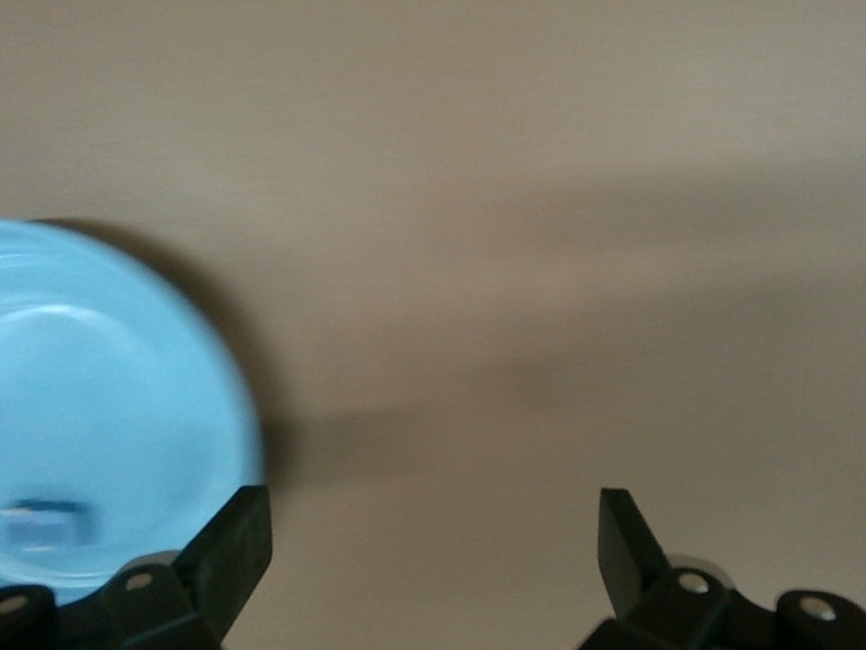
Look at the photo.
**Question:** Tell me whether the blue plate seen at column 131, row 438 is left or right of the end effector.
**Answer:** Left.

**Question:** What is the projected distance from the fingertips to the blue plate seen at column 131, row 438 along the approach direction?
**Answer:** 3.8 inches ahead.

